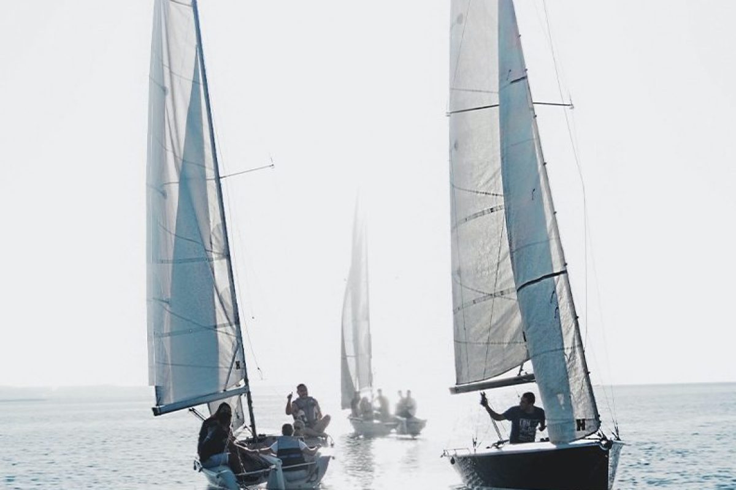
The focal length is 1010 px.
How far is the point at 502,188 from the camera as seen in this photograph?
25.9 metres

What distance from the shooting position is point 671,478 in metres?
30.4

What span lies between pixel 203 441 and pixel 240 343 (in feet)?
11.5

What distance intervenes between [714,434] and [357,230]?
2085 cm

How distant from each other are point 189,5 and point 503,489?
50.4 feet

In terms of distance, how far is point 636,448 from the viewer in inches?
1630

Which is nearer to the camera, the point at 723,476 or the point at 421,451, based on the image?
the point at 723,476

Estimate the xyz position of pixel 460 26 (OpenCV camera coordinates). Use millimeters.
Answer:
(2490, -5914, 27266)

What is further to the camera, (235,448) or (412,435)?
(412,435)

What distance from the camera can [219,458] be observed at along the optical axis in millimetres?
23594

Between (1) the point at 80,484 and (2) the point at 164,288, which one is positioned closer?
(2) the point at 164,288

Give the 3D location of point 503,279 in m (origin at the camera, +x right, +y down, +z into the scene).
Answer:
(3.54, 0.90, 26.33)

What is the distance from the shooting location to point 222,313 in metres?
26.8

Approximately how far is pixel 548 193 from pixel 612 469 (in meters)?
6.24

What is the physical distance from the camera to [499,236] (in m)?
26.4

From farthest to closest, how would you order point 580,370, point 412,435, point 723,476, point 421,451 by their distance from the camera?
point 412,435 → point 421,451 → point 723,476 → point 580,370

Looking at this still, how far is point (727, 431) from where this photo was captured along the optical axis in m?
52.7

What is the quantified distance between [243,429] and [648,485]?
37.8 feet

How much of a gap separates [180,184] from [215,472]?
26.1 feet

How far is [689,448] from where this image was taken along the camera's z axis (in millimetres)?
41906

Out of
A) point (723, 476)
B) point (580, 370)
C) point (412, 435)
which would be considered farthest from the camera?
point (412, 435)

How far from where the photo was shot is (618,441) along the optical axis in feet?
69.1

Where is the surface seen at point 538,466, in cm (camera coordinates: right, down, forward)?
(361, 470, 2144)
